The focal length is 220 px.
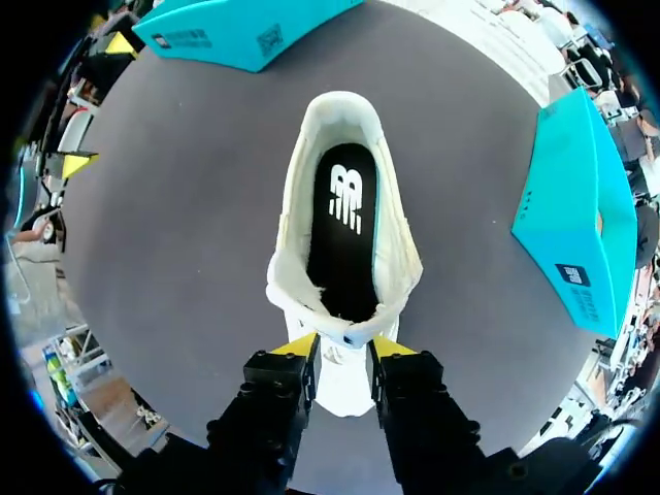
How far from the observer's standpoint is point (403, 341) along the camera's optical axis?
234 mm

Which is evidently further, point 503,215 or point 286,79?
point 503,215

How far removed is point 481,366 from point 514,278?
5.38 inches

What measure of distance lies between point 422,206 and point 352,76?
0.635ft

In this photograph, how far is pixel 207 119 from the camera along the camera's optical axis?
208 millimetres

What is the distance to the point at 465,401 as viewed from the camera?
24.5 centimetres

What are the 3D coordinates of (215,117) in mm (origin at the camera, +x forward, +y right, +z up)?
(209, -172, 182)

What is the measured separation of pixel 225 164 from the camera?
0.214 m

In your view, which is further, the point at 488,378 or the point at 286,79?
the point at 488,378

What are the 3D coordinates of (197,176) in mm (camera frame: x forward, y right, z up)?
(213, -183, 96)

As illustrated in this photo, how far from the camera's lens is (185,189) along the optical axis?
213 mm

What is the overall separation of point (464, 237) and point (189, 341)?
382 millimetres

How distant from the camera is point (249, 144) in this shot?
214 millimetres

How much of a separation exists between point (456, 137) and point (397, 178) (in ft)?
0.356

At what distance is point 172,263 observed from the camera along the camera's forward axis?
218mm

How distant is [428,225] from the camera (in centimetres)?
22.8
